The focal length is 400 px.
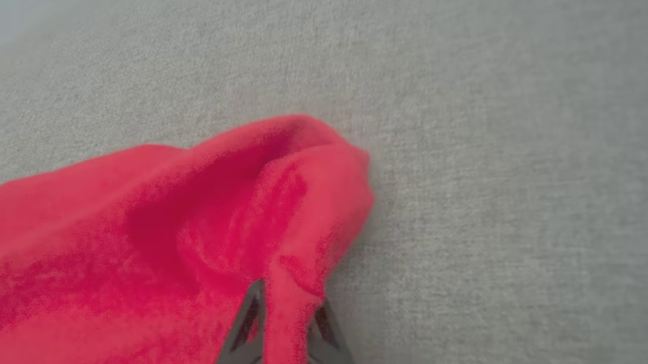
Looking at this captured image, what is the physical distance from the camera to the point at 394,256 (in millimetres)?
112

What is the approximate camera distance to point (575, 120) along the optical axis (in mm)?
115

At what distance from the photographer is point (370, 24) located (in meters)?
0.169

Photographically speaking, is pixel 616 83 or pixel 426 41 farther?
pixel 426 41

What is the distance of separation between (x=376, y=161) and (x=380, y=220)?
21 mm

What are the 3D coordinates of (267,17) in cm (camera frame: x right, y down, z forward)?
(-2.8, -8.0, 20.1)

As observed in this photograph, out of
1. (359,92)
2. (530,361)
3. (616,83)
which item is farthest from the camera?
(359,92)

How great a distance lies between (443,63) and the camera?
143 mm

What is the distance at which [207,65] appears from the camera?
0.199m

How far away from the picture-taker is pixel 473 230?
108 mm

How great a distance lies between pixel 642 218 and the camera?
0.096m

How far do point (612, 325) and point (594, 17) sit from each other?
9.3 centimetres

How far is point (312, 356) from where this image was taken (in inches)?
2.80

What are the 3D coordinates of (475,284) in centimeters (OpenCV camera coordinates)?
(3.7, 2.5, 10.1)

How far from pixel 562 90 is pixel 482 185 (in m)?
0.036

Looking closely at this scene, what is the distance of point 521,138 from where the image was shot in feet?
0.386

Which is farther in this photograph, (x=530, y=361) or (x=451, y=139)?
(x=451, y=139)

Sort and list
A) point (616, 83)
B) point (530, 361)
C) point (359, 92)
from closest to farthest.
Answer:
1. point (530, 361)
2. point (616, 83)
3. point (359, 92)

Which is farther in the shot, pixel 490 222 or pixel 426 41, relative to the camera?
pixel 426 41

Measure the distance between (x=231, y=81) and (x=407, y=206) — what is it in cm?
10.9

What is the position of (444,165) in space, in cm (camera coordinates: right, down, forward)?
(3.4, -0.4, 12.1)
